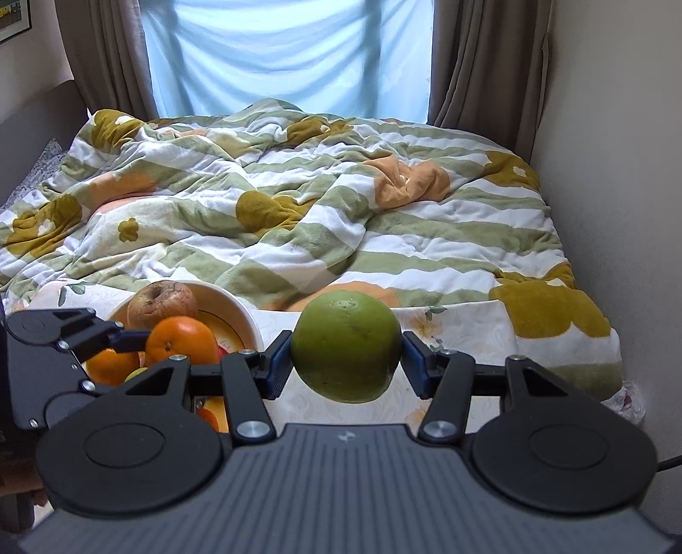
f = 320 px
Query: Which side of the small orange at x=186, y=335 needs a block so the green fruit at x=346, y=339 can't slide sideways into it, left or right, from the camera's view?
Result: right
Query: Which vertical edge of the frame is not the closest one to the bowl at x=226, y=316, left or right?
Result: right
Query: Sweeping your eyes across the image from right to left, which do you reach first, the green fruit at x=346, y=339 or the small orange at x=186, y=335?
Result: the green fruit
